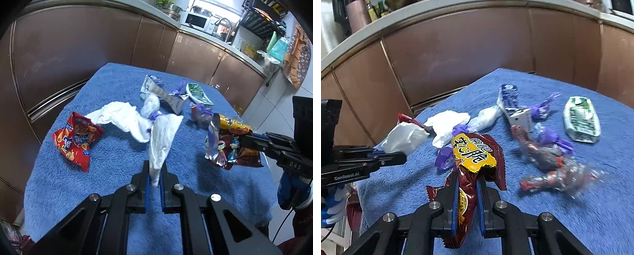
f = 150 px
The dark-red snack bag at column 473, row 155 is how far from the camera?
[a] 11.6 centimeters
[b] 22.3 centimeters
a
Point column 387, row 181 is how far from the camera?
[a] 11.4 centimeters
[b] 23.7 centimeters
b
Point column 582, row 138 is how far from the camera?
[a] 5.1 centimeters
[b] 47.9 centimeters
[c] 22.7 centimeters
[d] 10.8 centimeters
c
Point column 355, row 77 is how far from the camera?
[a] 29.0 centimeters
[b] 40.8 centimeters
b
Point column 574, row 73 is how far from the camera?
[a] 143.5 centimeters
[b] 68.4 centimeters
b
Point column 479, row 63 is how far from the camera?
[a] 15.8 centimeters
[b] 54.6 centimeters
[c] 8.5 centimeters
[d] 29.3 centimeters
b
How far is point column 387, row 181 to the dark-red snack bag at column 473, row 155?
[a] 11.6 centimeters
[b] 22.3 centimeters
[c] 6.0 centimeters
b
